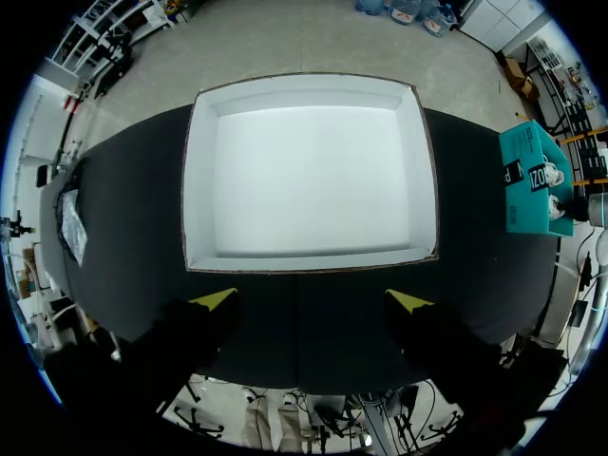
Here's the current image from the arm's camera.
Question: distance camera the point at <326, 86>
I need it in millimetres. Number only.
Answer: 281

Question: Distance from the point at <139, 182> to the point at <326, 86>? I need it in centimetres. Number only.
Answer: 47.6

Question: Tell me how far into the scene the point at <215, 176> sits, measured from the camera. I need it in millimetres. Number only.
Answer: 348

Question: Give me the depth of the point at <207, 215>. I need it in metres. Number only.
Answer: 0.324

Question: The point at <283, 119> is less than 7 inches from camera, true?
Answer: no

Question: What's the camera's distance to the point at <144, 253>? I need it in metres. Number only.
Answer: 0.360

